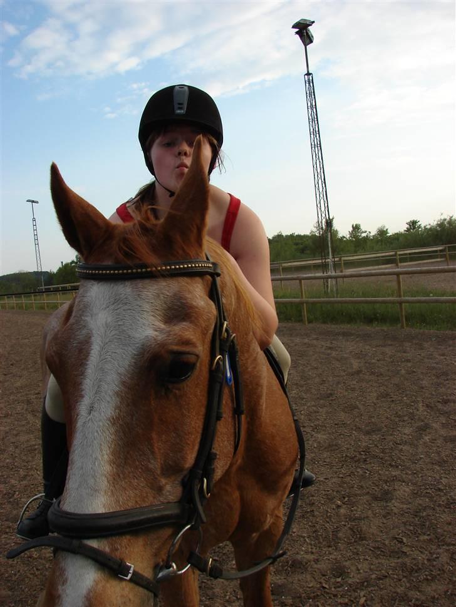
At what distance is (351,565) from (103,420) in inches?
97.0

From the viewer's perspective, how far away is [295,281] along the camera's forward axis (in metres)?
23.2

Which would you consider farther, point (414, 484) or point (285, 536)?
point (414, 484)

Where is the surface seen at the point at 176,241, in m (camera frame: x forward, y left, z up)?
(1.36, 0.16, 0.19)

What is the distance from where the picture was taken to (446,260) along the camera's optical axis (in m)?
20.2

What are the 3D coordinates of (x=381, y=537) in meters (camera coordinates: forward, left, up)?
(3.02, -1.06, -1.62)

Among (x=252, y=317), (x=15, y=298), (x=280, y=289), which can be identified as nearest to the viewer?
(x=252, y=317)

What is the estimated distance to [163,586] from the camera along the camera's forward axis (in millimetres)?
2002

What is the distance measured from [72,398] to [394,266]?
67.4ft

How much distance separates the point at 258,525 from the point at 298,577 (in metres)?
1.11

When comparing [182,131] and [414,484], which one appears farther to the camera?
[414,484]

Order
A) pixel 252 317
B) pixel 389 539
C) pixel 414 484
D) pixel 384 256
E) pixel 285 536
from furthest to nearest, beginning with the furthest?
pixel 384 256
pixel 414 484
pixel 389 539
pixel 285 536
pixel 252 317

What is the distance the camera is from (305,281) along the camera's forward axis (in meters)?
21.2

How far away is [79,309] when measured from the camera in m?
1.23

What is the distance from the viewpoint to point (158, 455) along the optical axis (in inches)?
44.8

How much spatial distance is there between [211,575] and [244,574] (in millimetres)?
310

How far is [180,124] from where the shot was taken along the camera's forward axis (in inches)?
86.4

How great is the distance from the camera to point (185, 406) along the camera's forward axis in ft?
3.96

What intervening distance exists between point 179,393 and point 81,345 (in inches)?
11.4

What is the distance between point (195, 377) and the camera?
4.09 feet

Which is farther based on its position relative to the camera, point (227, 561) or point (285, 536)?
point (227, 561)

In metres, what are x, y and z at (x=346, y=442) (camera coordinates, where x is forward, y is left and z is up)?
(4.49, -1.22, -1.42)

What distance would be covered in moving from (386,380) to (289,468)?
442cm
